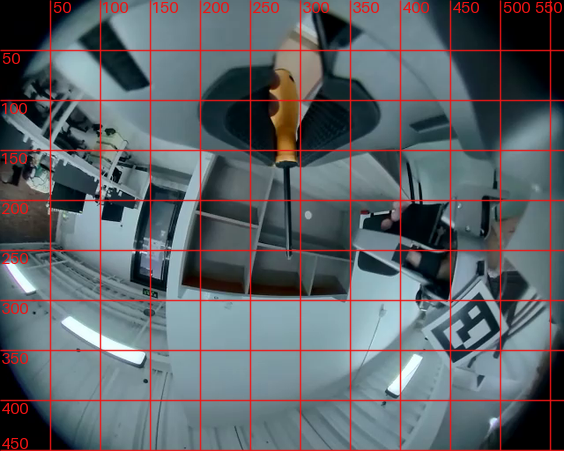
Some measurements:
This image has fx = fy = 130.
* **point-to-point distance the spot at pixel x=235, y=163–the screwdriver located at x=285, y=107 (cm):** 55.6
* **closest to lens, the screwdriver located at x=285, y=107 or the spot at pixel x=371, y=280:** screwdriver located at x=285, y=107
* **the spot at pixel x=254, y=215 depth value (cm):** 64.6
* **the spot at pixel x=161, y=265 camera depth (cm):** 236.0
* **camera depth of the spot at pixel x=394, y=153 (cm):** 59.7
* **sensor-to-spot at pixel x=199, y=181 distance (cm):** 53.5
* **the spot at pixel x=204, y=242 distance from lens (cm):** 54.2
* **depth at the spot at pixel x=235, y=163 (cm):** 56.7
